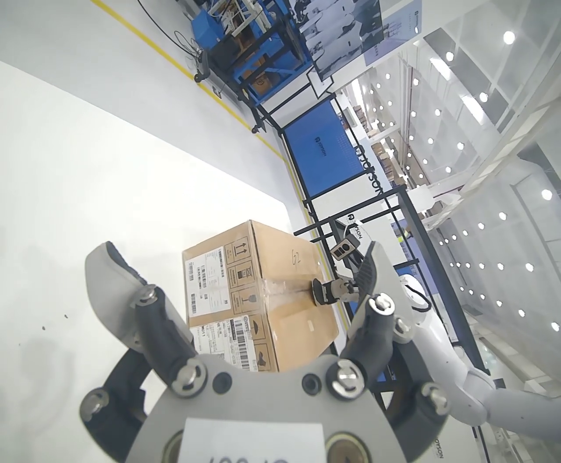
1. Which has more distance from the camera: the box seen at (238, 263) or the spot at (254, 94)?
the spot at (254, 94)
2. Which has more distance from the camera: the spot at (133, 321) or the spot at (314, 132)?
the spot at (314, 132)
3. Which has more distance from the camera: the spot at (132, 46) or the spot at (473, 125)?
the spot at (473, 125)
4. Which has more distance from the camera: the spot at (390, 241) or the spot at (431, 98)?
the spot at (431, 98)
